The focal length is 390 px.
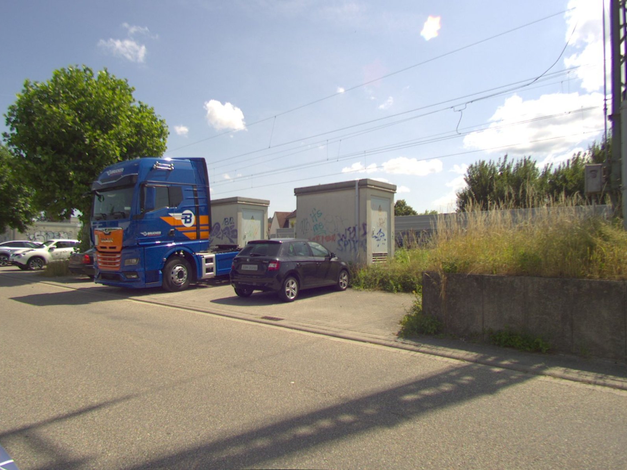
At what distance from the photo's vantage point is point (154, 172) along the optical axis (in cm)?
1031

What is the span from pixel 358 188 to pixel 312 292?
3792mm

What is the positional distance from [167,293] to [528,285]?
8.62 meters

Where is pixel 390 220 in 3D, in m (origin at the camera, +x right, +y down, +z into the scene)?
(2.61, -0.49, 13.56)

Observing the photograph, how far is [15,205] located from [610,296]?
33.3 m

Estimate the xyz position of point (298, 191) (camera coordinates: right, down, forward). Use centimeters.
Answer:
(-58, -154, 1414)

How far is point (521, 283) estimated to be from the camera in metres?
5.25

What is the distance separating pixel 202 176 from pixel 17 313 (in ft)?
19.2

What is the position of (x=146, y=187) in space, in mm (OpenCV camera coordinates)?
(-4386, -1226, 9950)

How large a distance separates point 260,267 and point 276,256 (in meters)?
0.54

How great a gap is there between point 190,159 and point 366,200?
5.52 meters

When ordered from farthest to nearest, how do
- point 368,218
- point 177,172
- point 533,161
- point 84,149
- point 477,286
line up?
point 533,161 > point 84,149 > point 368,218 > point 177,172 > point 477,286

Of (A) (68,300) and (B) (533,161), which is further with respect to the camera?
(B) (533,161)

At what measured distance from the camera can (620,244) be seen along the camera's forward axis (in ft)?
16.5

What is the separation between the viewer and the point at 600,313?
480cm

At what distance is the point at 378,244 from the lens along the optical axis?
13.0 m

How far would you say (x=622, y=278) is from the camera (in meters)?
4.68

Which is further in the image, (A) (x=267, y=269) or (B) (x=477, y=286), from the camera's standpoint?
(A) (x=267, y=269)

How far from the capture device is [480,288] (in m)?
5.52

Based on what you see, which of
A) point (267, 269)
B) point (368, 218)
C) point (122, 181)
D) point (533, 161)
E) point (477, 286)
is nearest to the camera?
point (477, 286)

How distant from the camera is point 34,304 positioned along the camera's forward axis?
866 centimetres

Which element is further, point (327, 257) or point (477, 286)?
point (327, 257)

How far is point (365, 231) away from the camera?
40.4 ft
